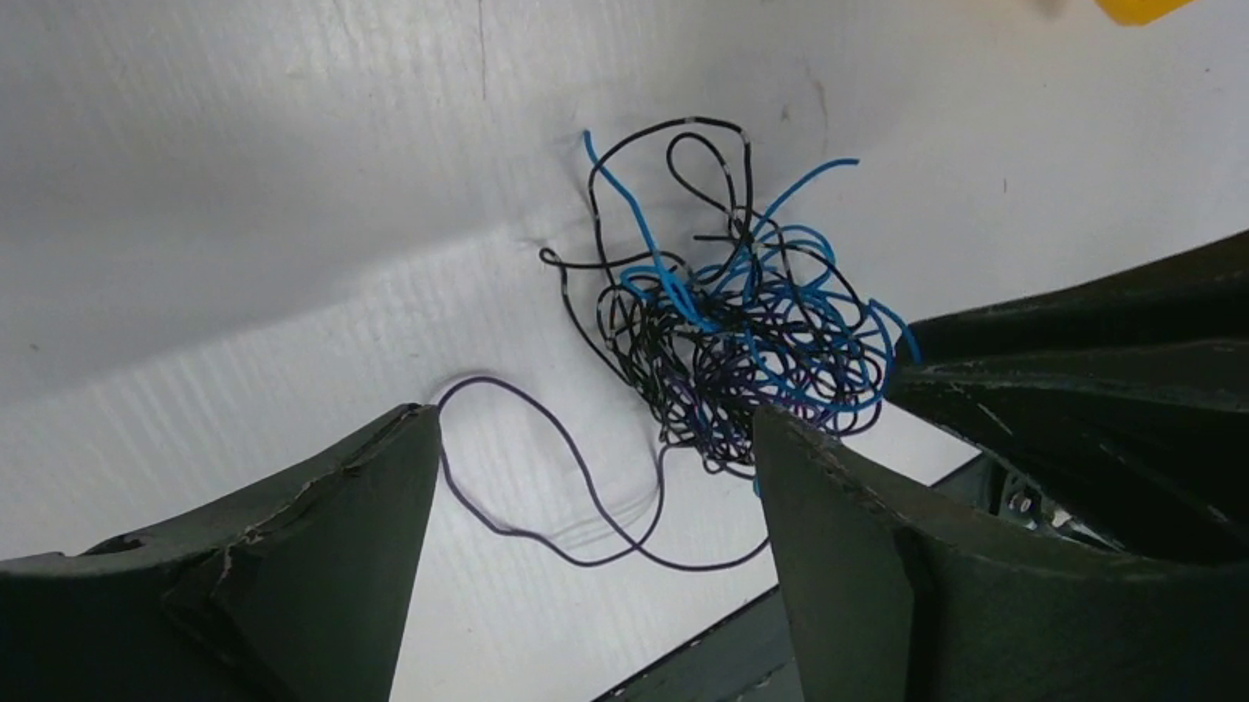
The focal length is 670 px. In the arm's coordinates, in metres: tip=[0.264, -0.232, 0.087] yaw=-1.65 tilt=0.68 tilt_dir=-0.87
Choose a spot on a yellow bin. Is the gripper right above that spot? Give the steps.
Yellow bin: at (1141, 0)
Spot straight below the gripper: (481, 311)
Gap right in the image ≈ 0.238 m
Gap up in the image ≈ 0.089 m
Image right, in the arm's axes = (cos(yaw), sin(yaw)) = (cos(-1.65), sin(-1.65)) = (-0.079, -0.997)
Image up, in the arm's axes = (-sin(yaw), cos(yaw)) = (0.997, -0.079)
Move = gap right × image right + gap up × image up = 0.238 × (-0.079, -0.997) + 0.089 × (0.997, -0.079) = (0.070, -0.244) m
New position = tip + move = (0.264, -0.232) + (0.070, -0.244) = (0.334, -0.476) m
Distance to move = √(0.070² + (-0.244)²) = 0.254 m
Lined up (within 0.02 m)? 0.254 ≥ 0.02, so no
